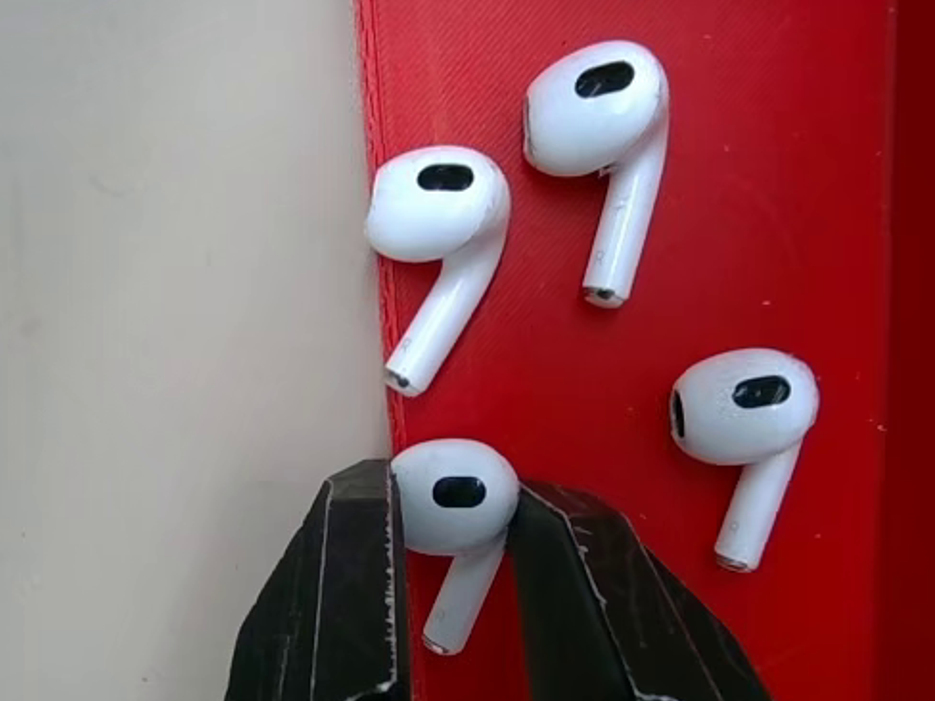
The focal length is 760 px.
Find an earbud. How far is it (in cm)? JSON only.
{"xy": [441, 202], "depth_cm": 9.2}
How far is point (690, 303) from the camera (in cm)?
10.5
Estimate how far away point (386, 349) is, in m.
0.11
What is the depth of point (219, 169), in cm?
11.2
